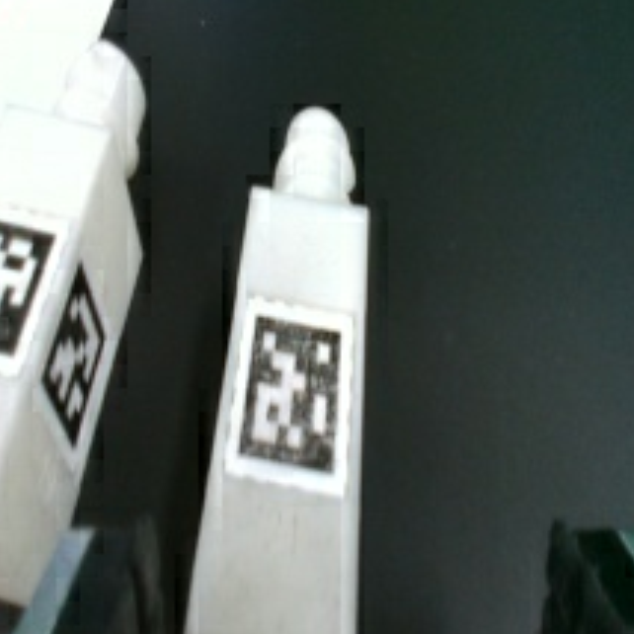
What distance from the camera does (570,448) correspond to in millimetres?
130

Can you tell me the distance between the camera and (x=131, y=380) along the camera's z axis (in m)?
0.130

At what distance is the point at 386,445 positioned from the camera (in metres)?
0.128

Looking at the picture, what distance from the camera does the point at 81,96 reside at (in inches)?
5.19

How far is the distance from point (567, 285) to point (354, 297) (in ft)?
0.271

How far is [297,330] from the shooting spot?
4.05 inches

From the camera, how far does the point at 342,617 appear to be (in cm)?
8.3

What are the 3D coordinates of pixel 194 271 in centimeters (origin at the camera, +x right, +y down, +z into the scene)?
(-3.8, -0.8, 14.4)

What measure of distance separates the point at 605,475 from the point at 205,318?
0.378 feet

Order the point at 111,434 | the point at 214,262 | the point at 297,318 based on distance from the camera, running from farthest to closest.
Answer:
1. the point at 214,262
2. the point at 111,434
3. the point at 297,318

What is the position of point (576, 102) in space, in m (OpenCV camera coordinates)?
(0.099, -0.046, 0.178)

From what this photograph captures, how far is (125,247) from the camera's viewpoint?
0.133m

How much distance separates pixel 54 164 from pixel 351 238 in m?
0.073

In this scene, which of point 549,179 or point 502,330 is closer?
point 502,330

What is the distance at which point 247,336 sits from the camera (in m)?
0.102

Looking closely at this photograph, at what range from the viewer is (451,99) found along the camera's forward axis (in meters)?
0.175

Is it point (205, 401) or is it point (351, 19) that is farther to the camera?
point (351, 19)

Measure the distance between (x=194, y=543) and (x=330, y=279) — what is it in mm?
50

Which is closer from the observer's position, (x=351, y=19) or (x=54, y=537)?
(x=54, y=537)

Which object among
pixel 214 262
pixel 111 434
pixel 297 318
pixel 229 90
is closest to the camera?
pixel 297 318

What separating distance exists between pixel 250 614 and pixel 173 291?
7.4cm

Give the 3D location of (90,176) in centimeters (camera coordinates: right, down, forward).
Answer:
(-5.5, -1.9, 11.5)
